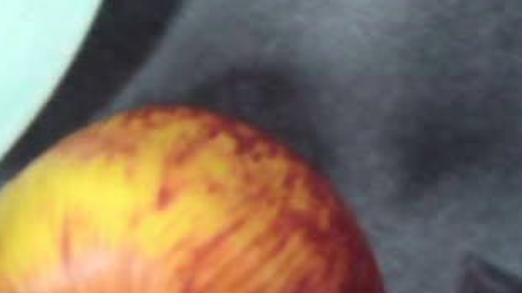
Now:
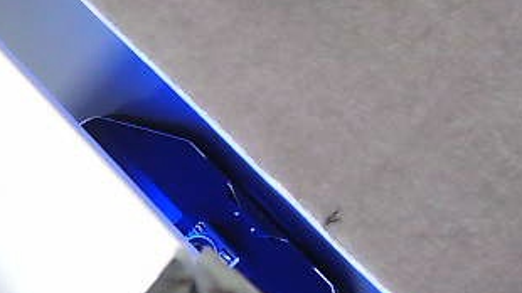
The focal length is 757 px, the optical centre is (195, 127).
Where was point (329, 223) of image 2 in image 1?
out of view
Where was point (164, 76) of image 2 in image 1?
out of view
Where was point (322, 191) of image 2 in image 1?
out of view
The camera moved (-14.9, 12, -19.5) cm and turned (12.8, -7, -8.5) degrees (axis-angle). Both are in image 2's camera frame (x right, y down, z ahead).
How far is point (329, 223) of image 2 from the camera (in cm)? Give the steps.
In image 1: out of view, so can't triangulate
Estimated depth ≈ 35.6 cm
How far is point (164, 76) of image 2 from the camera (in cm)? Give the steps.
In image 1: out of view, so can't triangulate
Estimated depth ≈ 38.7 cm
